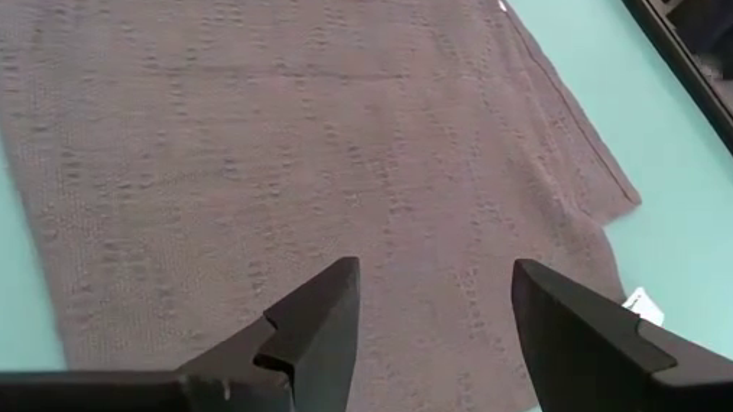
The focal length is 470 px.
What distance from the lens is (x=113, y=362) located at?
0.190 m

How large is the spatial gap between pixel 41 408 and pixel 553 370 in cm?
7.6

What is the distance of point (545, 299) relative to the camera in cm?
8.4

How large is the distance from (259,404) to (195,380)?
1.3 cm

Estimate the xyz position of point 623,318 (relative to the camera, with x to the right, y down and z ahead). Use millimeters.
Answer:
(41, 18, 72)

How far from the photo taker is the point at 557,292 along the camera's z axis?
83 mm

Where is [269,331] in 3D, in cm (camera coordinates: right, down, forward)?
(-1.4, 1.8, 6.9)

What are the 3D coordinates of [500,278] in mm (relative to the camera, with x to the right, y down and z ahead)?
(81, 43, 277)

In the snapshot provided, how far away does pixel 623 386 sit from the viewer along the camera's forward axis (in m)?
0.062

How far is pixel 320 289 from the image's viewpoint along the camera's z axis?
0.279 feet

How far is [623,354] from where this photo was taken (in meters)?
0.062

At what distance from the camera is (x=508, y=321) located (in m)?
0.268

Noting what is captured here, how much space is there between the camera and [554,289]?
0.276 feet

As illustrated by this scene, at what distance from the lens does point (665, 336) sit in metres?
0.067

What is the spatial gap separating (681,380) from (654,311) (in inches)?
12.36

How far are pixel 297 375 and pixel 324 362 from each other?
0.54 inches
